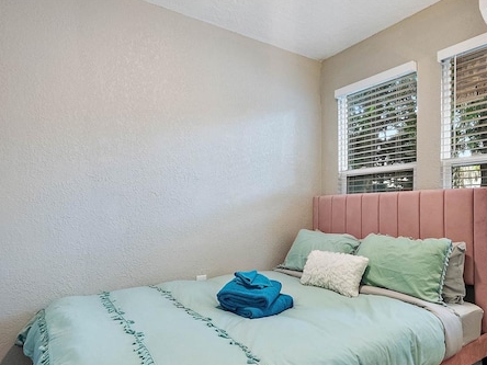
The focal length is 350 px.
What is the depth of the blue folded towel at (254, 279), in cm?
199.5
